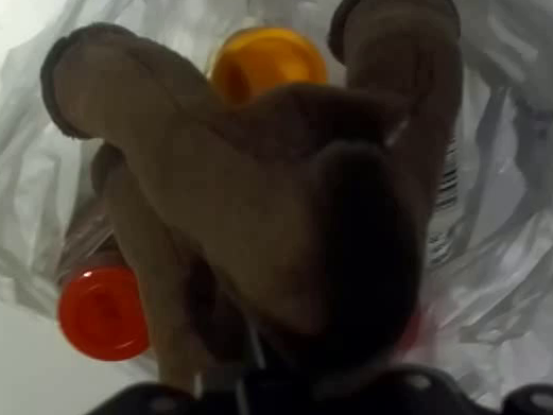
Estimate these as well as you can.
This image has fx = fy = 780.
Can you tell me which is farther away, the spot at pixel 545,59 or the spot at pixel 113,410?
The spot at pixel 545,59

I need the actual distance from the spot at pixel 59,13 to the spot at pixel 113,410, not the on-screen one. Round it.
30 centimeters

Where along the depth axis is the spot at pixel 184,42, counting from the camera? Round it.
38 centimeters

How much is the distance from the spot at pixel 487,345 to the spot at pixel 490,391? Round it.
2 centimeters

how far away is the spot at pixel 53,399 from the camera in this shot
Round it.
45 centimeters

